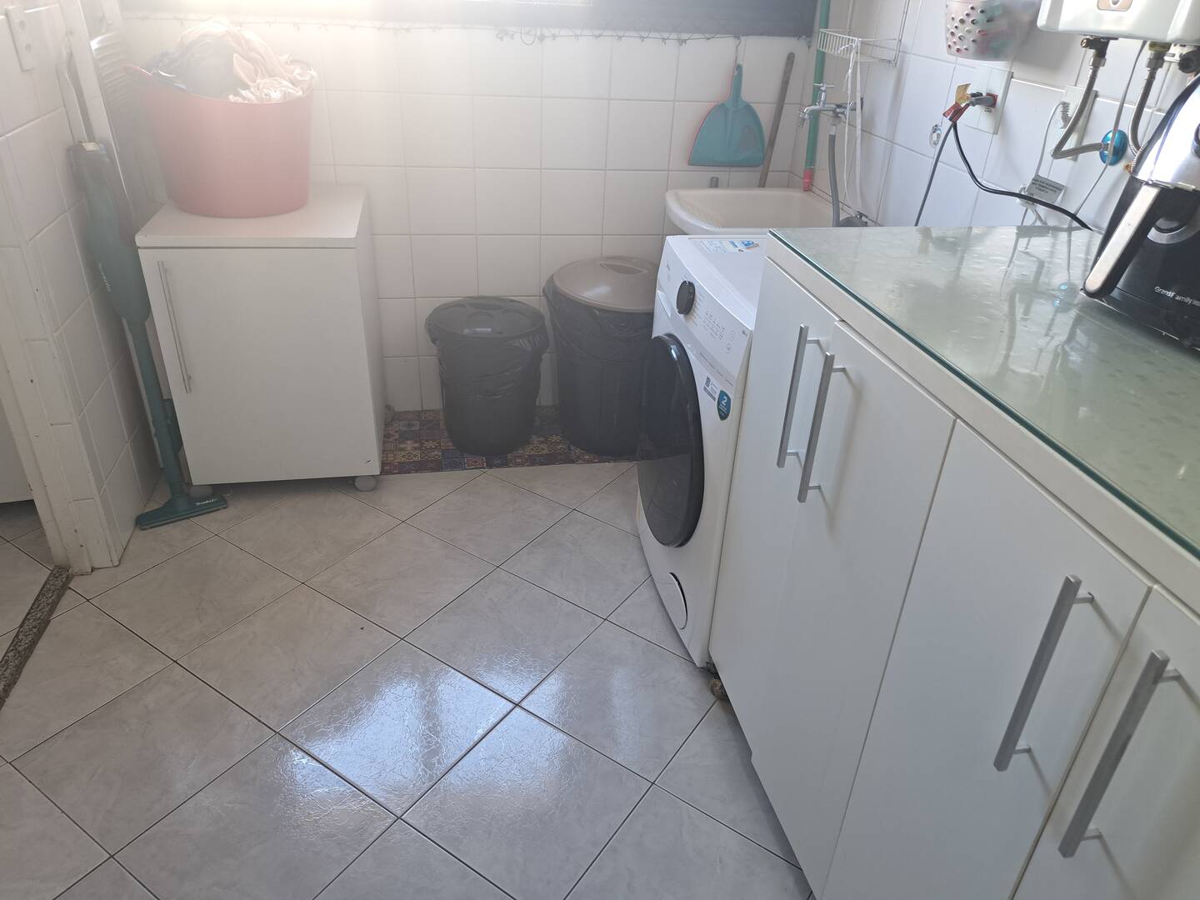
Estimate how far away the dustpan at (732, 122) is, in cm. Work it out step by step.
Opposite edges: (737, 64), (737, 168)
Physical size ≈ 32.1 cm
Apparent size = 168 - 64 = 104 px
Focal length ≈ 830 px
Distance from the camera = focal length * physical size / apparent size = 830 * 32.1 / 104 = 256.2 cm
